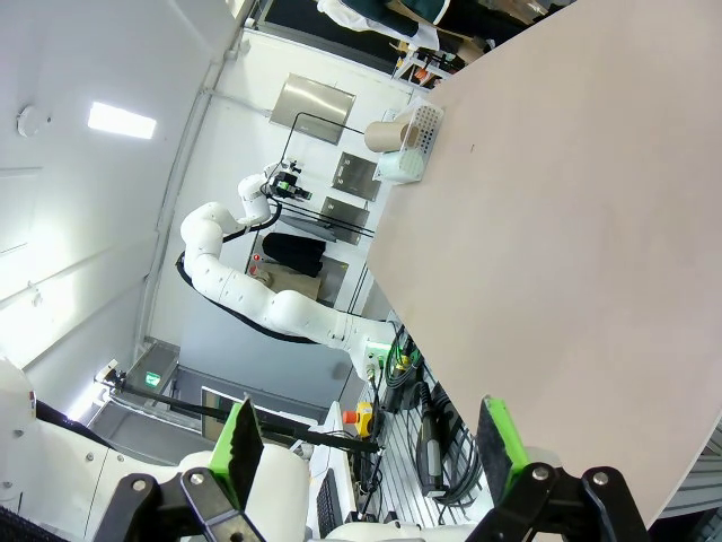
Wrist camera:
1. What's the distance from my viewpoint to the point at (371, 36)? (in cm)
~390.3 centimeters.
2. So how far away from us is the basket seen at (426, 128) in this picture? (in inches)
~37.3 inches.
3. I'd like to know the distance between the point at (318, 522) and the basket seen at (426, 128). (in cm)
~115.9 centimeters.
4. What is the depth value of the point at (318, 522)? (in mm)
~1111 millimeters.
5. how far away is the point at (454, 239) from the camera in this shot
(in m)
~0.664 meters.
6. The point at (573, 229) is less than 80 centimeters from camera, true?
Yes.
